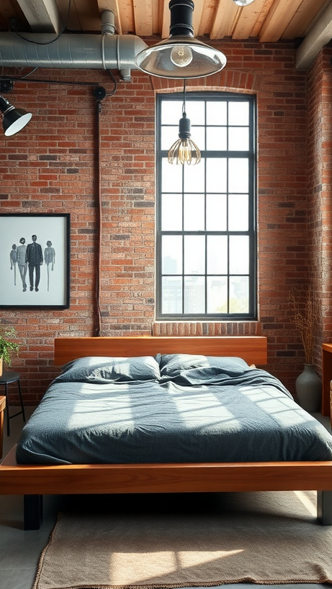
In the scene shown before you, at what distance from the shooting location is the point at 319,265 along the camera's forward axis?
5.65m

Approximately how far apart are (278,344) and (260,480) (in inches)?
117

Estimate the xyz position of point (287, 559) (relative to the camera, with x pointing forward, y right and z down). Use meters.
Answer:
(2.78, 0.59, 1.28)

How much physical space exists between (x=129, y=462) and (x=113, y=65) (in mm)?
3767

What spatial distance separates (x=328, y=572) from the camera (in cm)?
263

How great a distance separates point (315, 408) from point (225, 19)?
3867 millimetres

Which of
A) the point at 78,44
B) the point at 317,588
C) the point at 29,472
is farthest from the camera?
the point at 78,44

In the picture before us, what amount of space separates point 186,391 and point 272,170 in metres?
2.85

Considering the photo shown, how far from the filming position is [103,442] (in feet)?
10.5

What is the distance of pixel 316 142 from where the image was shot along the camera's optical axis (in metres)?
5.75

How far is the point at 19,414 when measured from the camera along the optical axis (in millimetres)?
5670

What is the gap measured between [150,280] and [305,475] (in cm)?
319

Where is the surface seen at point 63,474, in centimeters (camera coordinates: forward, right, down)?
(312, -55, 97)

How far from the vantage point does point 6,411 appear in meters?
5.41

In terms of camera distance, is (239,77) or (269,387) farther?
(239,77)

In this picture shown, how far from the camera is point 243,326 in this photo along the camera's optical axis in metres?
5.94

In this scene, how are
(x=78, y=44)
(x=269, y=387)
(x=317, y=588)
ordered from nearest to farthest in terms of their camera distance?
1. (x=317, y=588)
2. (x=269, y=387)
3. (x=78, y=44)

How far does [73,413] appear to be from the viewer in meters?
3.56

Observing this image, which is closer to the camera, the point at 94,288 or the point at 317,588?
the point at 317,588

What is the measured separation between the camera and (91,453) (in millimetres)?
3188

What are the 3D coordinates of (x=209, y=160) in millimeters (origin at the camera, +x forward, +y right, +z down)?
(6110, 467, -1425)

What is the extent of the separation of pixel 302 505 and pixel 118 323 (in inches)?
117

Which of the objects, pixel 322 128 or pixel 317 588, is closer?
pixel 317 588
